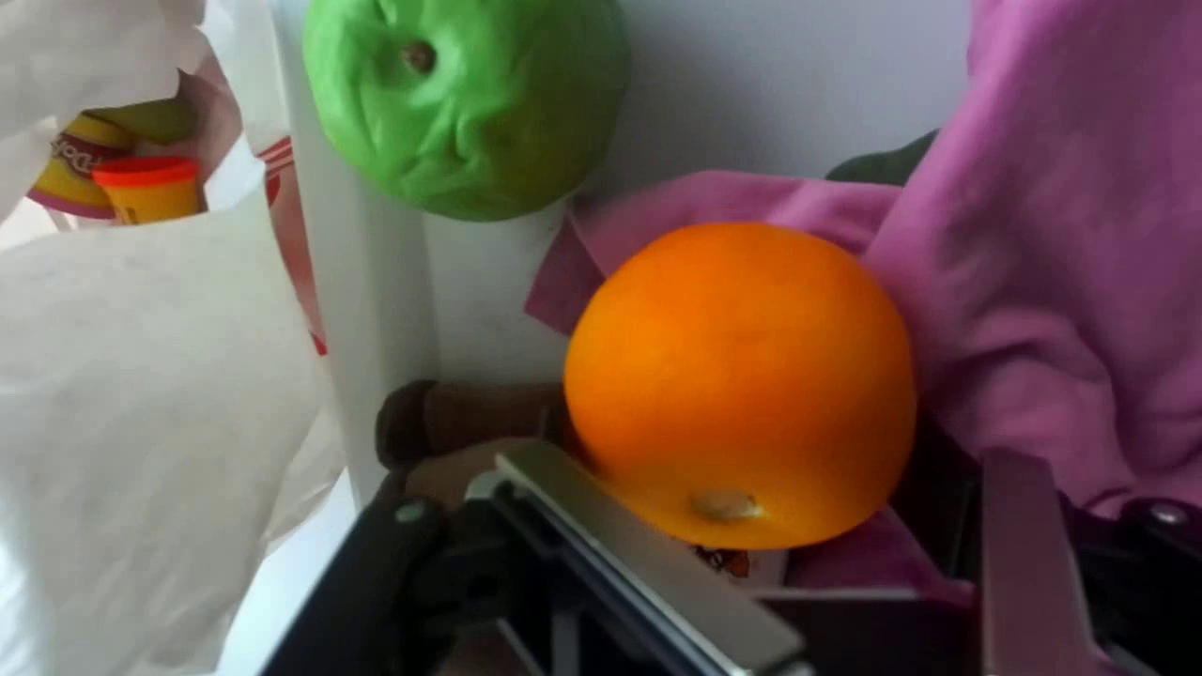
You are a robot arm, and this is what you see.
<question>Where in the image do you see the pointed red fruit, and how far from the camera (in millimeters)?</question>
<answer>This image doesn't seem to have a pointed red fruit in it.</answer>
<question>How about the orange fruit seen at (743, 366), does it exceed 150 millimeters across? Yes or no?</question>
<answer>no</answer>
